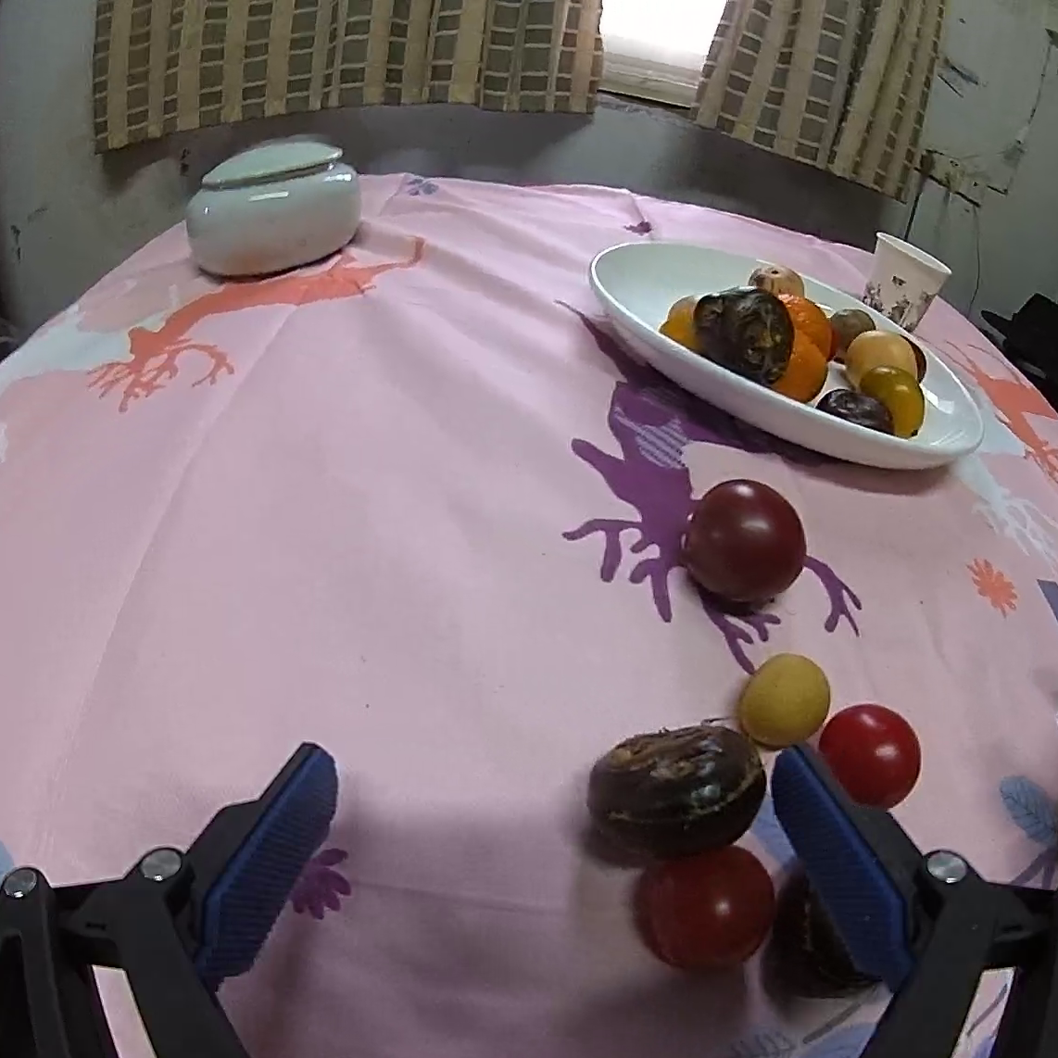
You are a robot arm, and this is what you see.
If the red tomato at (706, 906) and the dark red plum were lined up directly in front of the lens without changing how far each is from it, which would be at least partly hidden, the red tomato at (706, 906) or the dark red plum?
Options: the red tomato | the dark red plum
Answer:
the dark red plum
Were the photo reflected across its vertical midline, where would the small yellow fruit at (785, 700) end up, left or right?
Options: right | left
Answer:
left
